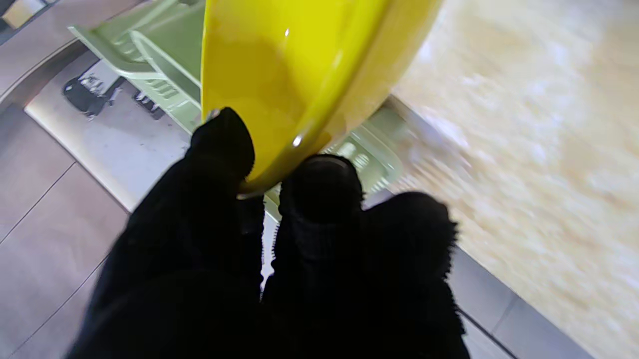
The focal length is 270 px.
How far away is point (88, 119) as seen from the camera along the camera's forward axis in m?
0.66

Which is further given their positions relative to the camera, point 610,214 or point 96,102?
point 96,102

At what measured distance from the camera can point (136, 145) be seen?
64.7 cm

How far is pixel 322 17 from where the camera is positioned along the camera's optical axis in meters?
0.13

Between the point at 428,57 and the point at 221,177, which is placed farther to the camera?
the point at 428,57

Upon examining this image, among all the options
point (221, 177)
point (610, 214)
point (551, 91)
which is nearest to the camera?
point (221, 177)

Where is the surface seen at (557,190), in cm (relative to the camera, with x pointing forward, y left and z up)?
(24.2, -22.9, -0.4)

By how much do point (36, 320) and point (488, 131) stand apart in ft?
3.06

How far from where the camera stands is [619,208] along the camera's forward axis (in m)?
0.21

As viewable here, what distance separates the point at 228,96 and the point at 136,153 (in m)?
0.61

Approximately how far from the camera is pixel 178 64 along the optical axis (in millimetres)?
248

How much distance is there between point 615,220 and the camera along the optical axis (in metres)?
0.22

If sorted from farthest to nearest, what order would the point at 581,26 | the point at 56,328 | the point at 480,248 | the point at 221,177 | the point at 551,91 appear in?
the point at 56,328 > the point at 480,248 > the point at 551,91 > the point at 581,26 > the point at 221,177

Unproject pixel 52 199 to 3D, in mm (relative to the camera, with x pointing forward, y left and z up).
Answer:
(640, 599, -34)

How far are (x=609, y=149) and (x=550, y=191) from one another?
7.7cm

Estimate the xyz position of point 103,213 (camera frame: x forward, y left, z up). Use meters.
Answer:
(0.634, 0.468, -0.065)

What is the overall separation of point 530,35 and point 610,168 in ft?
0.39

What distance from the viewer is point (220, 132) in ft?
0.29

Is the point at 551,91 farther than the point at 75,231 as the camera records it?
No

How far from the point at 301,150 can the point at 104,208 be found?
0.73 meters

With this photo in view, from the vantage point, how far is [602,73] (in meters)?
0.15

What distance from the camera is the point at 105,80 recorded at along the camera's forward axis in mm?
667

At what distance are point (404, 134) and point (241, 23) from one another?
255mm
